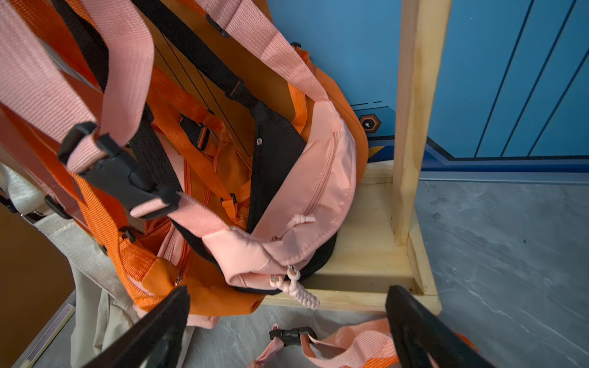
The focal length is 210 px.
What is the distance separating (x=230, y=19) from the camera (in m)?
0.199

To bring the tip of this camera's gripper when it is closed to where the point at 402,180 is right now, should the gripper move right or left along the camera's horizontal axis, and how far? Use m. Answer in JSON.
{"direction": "right", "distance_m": 0.127}

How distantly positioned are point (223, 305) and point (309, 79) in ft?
0.874

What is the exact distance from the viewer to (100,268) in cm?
28.8

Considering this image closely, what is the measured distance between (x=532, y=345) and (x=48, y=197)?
53.5 cm

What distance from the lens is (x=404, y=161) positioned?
0.207 meters

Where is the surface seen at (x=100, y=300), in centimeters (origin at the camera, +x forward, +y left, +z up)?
(34.5, 31.4, -18.8)

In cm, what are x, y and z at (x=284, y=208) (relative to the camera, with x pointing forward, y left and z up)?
(27.7, 0.5, -3.5)

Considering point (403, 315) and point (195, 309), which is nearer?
point (403, 315)

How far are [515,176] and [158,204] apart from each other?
1.793 ft

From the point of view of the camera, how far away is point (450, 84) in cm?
32.7

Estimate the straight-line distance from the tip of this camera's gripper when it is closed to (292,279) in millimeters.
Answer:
123

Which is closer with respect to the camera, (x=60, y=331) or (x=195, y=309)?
(x=195, y=309)

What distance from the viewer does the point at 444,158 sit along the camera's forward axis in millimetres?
420

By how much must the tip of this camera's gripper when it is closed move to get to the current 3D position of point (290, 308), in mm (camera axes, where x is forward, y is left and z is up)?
(256, -4, -155)

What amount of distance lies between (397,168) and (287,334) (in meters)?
0.260

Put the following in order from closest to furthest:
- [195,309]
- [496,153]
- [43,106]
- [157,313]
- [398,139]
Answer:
[157,313]
[43,106]
[195,309]
[398,139]
[496,153]

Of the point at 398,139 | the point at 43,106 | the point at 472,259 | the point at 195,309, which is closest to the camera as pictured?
the point at 43,106

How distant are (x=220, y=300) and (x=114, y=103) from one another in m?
0.187

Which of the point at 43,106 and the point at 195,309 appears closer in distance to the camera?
the point at 43,106

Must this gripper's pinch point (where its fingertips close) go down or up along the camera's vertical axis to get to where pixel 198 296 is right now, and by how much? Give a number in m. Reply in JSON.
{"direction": "down", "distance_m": 0.054}

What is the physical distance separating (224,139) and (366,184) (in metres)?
0.300

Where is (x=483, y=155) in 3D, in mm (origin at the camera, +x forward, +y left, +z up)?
(392, -372, 42)

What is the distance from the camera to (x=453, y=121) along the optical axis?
36.6cm

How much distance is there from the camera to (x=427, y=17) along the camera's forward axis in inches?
4.71

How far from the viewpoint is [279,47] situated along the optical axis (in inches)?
8.97

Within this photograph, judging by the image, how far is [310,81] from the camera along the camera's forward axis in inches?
10.51
